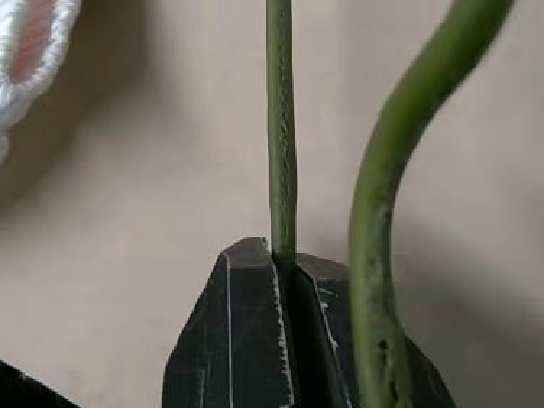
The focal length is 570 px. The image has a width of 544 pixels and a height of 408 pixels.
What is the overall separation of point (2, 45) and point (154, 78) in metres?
0.032

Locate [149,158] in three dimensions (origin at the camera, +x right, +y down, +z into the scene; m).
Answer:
(-0.027, -0.010, 0.125)

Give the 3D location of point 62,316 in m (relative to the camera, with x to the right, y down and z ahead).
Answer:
(-0.052, 0.028, 0.139)

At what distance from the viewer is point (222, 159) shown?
0.382 feet

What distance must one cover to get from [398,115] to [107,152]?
0.295 ft

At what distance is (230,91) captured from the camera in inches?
4.56

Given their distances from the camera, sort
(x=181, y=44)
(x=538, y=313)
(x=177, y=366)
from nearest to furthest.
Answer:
(x=177, y=366)
(x=538, y=313)
(x=181, y=44)

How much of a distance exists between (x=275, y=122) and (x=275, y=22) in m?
0.017

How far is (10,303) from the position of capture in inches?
5.81

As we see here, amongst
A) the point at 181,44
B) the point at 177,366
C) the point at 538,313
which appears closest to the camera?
the point at 177,366

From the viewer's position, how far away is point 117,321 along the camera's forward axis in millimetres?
130

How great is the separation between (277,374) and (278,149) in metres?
0.043

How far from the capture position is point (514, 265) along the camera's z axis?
9.4cm

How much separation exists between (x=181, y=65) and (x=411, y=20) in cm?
4.7

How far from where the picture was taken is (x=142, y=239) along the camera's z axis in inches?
4.98

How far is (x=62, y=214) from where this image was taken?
0.138 metres

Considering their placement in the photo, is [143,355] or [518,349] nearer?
[518,349]

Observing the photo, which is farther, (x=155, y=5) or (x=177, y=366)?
(x=155, y=5)

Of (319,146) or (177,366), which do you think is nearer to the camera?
(177,366)

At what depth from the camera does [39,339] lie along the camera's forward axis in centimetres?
14.3

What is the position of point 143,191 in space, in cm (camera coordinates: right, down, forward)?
(-2.8, -0.3, 12.6)

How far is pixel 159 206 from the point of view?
124 millimetres

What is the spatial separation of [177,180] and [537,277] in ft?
0.233
